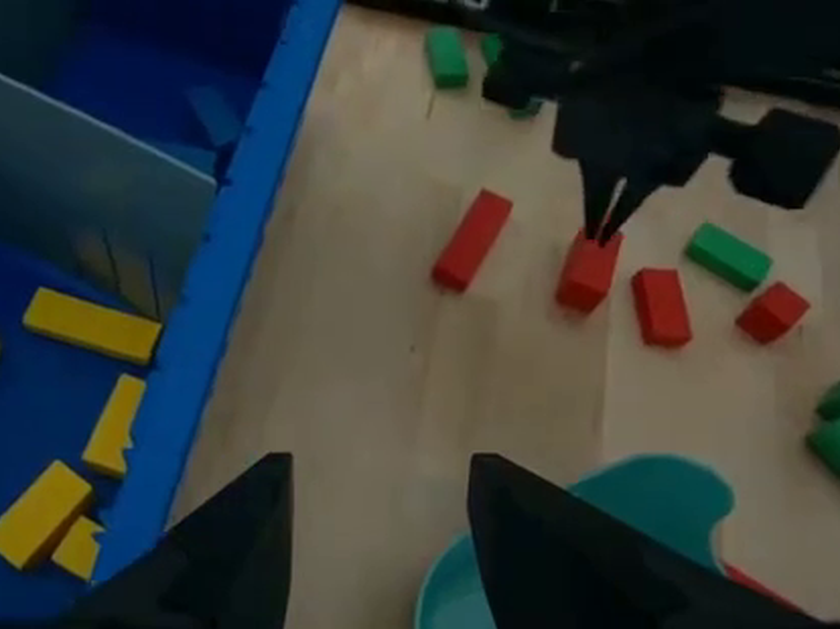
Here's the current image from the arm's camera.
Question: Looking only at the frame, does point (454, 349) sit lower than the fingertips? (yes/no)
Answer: no

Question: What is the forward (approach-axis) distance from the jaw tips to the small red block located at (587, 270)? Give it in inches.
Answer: 15.4 inches

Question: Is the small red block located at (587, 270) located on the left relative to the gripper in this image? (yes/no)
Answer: no

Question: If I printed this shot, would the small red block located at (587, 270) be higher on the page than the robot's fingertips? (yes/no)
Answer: yes

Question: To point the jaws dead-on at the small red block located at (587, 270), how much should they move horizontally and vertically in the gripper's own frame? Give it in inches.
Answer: right 7.4 inches / down 1.7 inches

